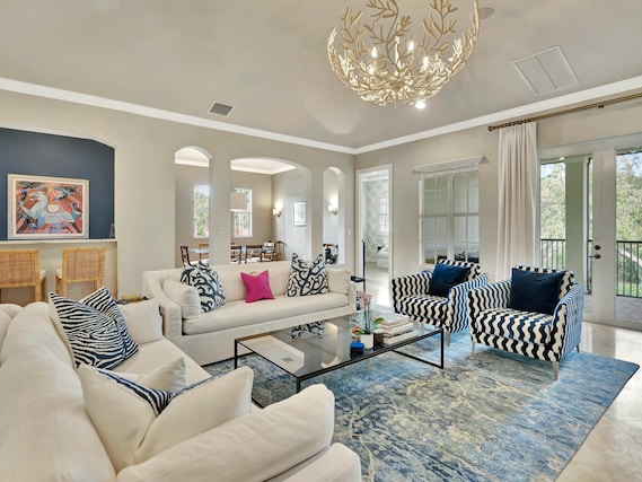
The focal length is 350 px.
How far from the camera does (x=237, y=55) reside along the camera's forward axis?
13.5 ft

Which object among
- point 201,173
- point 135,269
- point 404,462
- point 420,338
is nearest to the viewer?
point 404,462

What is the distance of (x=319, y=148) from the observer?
22.5 ft

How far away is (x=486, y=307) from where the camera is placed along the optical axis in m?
3.48

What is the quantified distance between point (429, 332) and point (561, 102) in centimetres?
364

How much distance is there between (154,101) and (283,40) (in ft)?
6.83

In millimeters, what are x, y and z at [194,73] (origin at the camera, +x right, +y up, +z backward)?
(-1548, 2047, -4355)

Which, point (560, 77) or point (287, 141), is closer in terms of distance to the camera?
point (560, 77)

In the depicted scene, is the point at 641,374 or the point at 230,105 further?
the point at 230,105

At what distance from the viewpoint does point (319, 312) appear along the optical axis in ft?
12.7

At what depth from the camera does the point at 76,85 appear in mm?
4277

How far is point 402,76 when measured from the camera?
2.56 meters

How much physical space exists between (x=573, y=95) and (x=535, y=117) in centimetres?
46

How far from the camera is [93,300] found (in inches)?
89.5

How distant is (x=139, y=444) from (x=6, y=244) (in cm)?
474

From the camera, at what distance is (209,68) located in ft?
14.1

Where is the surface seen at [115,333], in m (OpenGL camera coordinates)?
(-1.20, -0.54, -2.08)

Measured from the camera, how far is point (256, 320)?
3.37 meters

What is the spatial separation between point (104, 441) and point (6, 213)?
6446 mm

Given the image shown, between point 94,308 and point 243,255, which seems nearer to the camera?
point 94,308

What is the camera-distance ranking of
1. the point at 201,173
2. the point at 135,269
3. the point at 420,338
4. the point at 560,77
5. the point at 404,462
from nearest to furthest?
1. the point at 404,462
2. the point at 420,338
3. the point at 560,77
4. the point at 135,269
5. the point at 201,173

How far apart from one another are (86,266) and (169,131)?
2.18 meters

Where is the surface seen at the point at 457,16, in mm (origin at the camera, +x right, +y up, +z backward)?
(1317, 2163, -3392)
